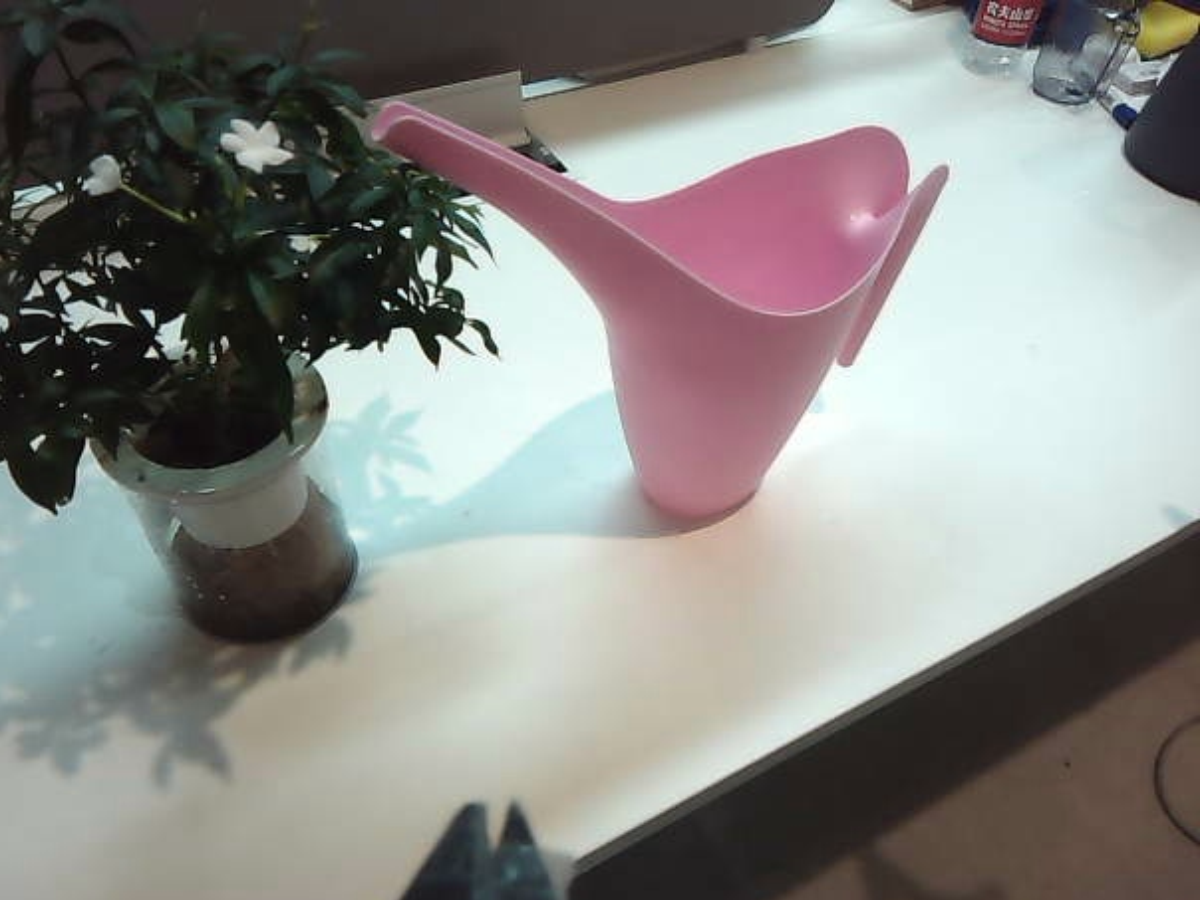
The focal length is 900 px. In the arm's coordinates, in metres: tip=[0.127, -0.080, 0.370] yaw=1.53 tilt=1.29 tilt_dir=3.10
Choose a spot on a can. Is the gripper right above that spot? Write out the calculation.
Can: pixel (724, 336)
Going straight down, the gripper lands: below the picture
Gap right in the picture ≈ 0.076 m
Gap up in the picture ≈ 0.317 m
Picture right, in the arm's axes = (cos(yaw), sin(yaw)) = (cos(1.53), sin(1.53)) = (0.041, 0.999)
Picture up, in the arm's axes = (-sin(yaw), cos(yaw)) = (-0.999, 0.041)
Move = gap right × picture right + gap up × picture up = 0.076 × (0.041, 0.999) + 0.317 × (-0.999, 0.041) = (-0.314, 0.089) m
New position = tip + move = (0.127, -0.080) + (-0.314, 0.089) = (-0.187, 0.009) m
Length of the move = √((-0.314)² + 0.089²) = 0.326 m
Lined up (within 0.02 m)? 0.326 ≥ 0.02, so no
